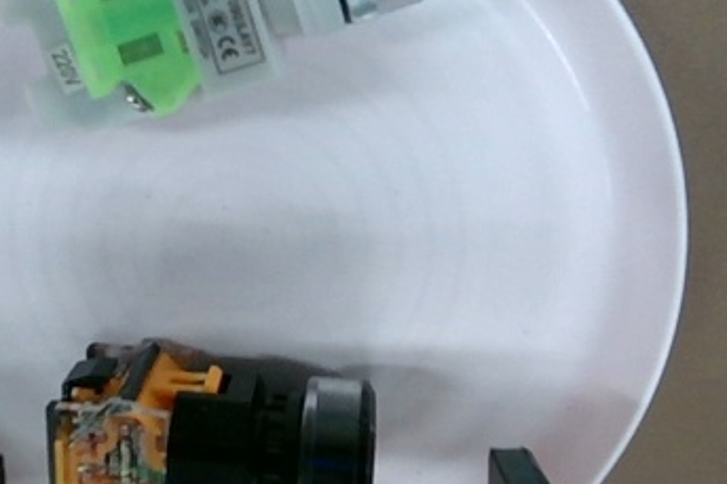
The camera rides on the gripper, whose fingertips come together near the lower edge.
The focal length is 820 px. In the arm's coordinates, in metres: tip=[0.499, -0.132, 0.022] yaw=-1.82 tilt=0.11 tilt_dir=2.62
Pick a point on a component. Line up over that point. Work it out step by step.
Component: pixel (180, 451)
Going straight down, the gripper lands at: (246, 466)
Gap right in the image ≈ -0.013 m
Gap up in the image ≈ 0.003 m
Image right, in the arm's axes = (cos(yaw), sin(yaw)) = (cos(-1.82), sin(-1.82)) = (-0.247, -0.969)
Image up, in the arm's axes = (-sin(yaw), cos(yaw)) = (0.969, -0.247)
Move = gap right × image right + gap up × image up = -0.013 × (-0.247, -0.969) + 0.003 × (0.969, -0.247) = (0.006, 0.012) m
New position = tip + move = (0.499, -0.132) + (0.006, 0.012) = (0.505, -0.120) m
Length of the move = √(0.006² + 0.012²) = 0.013 m
Already lined up (within 0.02 m)? 0.013 < 0.02, so yes
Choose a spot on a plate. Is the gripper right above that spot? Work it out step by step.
Plate: pixel (438, 216)
Going straight down, the gripper lands at: (246, 466)
Gap right in the image ≈ 0.042 m
Gap up in the image ≈ 0.044 m
Image right, in the arm's axes = (cos(yaw), sin(yaw)) = (cos(-1.82), sin(-1.82)) = (-0.247, -0.969)
Image up, in the arm's axes = (-sin(yaw), cos(yaw)) = (0.969, -0.247)
Move = gap right × image right + gap up × image up = 0.042 × (-0.247, -0.969) + 0.044 × (0.969, -0.247) = (0.032, -0.052) m
New position = tip + move = (0.499, -0.132) + (0.032, -0.052) = (0.531, -0.184) m
Length of the move = √(0.032² + (-0.052)²) = 0.061 m
Lined up (within 0.02 m)? 0.061 ≥ 0.02, so no
